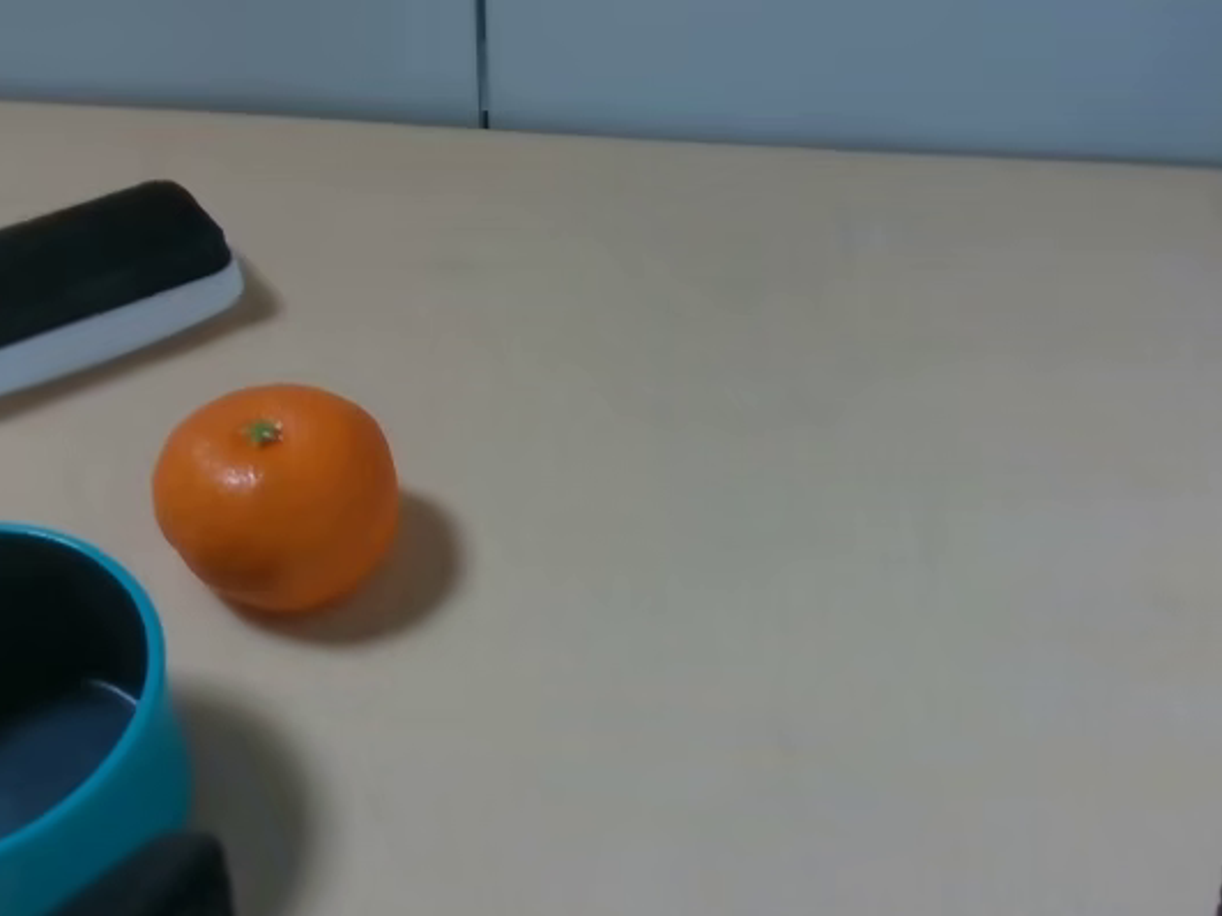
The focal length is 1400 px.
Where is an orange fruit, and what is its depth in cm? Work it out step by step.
Position in the image: (277, 495)
Edge pixels: (155, 498), (399, 498)
Size in the image = 399 − 155 = 244 px
Physical size ≈ 7.4 cm
Distance = focal length × physical size / size in the image = 1400 × 7.4 / 244 = 42.5 cm
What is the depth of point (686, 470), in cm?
52.8
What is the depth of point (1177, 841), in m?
0.437
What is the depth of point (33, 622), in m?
0.423
